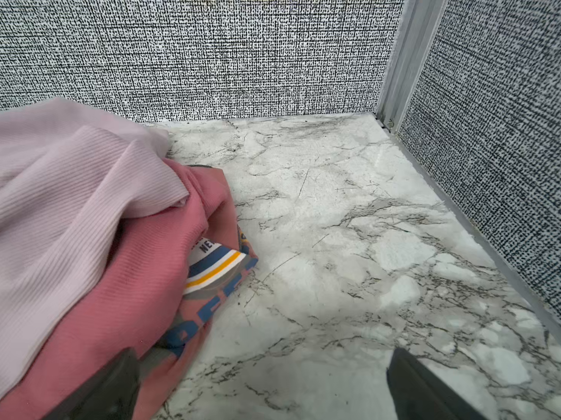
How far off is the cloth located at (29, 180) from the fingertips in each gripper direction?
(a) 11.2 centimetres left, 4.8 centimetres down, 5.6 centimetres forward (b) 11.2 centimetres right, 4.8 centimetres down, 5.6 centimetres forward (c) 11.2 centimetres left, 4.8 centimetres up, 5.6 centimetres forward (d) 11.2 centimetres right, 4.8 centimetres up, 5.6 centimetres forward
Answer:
(c) 11.2 centimetres left, 4.8 centimetres up, 5.6 centimetres forward
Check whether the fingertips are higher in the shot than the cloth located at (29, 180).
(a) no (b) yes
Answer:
(a) no
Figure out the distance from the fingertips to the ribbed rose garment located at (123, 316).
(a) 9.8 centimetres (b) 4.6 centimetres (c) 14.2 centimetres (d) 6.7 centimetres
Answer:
(d) 6.7 centimetres
